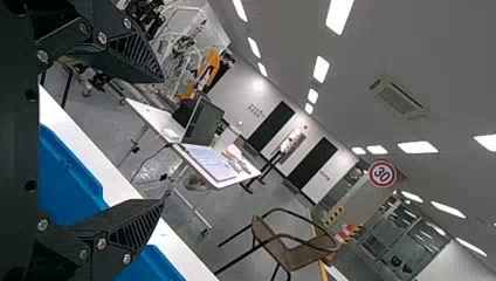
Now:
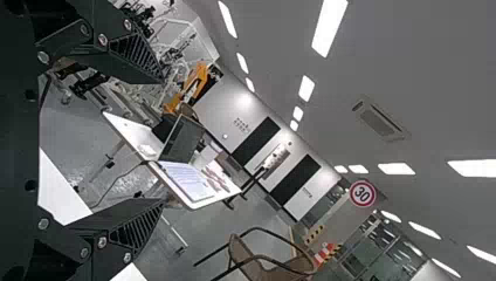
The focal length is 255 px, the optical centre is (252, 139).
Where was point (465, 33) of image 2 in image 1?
out of view
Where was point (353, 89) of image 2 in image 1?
[371, 67]
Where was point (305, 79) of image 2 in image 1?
[320, 59]
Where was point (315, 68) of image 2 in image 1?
[329, 47]
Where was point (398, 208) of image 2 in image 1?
[419, 189]
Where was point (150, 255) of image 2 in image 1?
hidden
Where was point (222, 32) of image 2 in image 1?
[233, 17]
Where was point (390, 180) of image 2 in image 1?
[410, 160]
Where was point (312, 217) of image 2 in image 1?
[331, 199]
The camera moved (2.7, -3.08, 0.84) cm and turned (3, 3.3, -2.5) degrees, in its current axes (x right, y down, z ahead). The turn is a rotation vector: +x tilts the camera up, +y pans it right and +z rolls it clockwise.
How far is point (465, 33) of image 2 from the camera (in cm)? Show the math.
Match in image 1: out of view, so can't triangulate
Depth by eye ≈ 189.8 cm
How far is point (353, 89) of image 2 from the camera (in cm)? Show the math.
Match in image 1: (371, 67)
Lens distortion: small
With the camera's turn undone = (371, 67) rotated by (-3, -3.3, 2.5) degrees = (355, 88)
Disparity in x = 355 - 353 = 2 px, too small to triangulate
Depth by eye ≈ 390.6 cm
